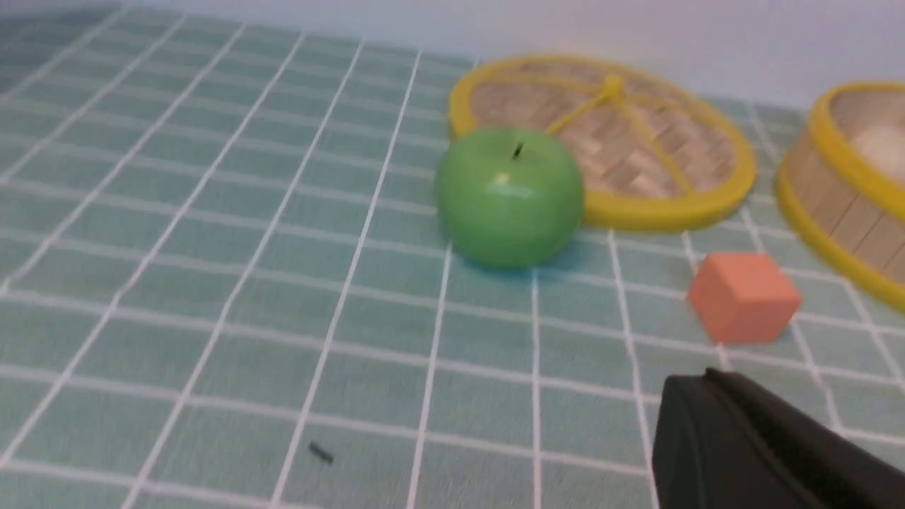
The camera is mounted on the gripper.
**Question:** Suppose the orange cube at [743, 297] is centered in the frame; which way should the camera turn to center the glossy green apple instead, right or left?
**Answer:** left

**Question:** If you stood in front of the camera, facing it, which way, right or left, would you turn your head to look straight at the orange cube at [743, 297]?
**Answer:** left

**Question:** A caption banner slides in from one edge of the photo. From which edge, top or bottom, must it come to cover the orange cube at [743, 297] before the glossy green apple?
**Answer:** bottom

